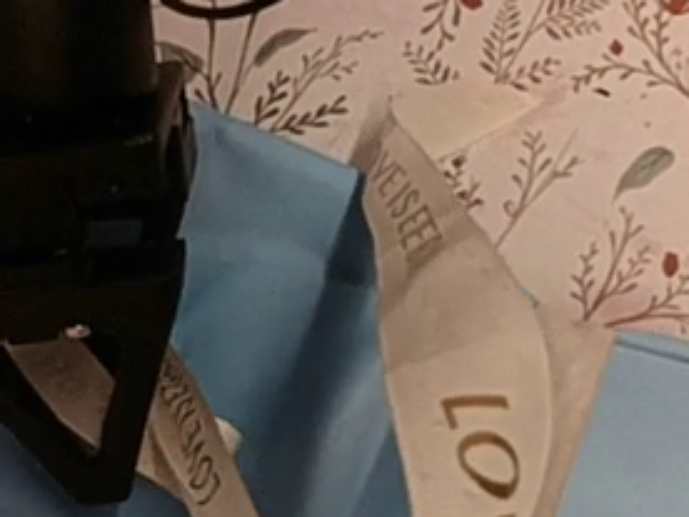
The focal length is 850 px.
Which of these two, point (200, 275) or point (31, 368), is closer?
point (31, 368)

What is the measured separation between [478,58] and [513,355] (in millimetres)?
228

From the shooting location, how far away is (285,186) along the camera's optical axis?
0.918 feet

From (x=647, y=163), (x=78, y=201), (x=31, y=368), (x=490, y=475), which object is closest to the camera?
(x=490, y=475)

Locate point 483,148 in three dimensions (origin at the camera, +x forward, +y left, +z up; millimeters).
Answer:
(294, -48, 39)

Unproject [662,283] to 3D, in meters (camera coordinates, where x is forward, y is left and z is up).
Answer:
(0.259, -0.102, -0.007)

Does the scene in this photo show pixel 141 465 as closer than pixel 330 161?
Yes

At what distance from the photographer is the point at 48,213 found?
17.3 cm

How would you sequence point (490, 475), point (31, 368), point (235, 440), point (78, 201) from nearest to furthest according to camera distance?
point (490, 475) → point (78, 201) → point (31, 368) → point (235, 440)

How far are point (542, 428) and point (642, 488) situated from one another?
133 millimetres

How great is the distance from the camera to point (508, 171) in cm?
28.9

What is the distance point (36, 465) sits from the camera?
0.236 m

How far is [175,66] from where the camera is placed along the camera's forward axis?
0.238 m

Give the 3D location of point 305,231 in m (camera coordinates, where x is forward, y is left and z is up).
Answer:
(0.277, 0.013, 0.009)

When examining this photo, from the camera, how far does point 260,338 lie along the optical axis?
264 millimetres

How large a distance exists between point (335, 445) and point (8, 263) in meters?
0.111

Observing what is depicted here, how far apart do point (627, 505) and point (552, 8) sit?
0.621 ft

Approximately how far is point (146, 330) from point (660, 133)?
18.8 centimetres

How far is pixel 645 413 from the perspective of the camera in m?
0.215

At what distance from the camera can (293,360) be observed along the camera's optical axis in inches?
10.30

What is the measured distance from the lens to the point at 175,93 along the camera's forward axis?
21.2cm

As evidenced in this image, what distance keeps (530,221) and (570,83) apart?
56 mm

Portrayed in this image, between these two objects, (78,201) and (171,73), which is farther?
(171,73)
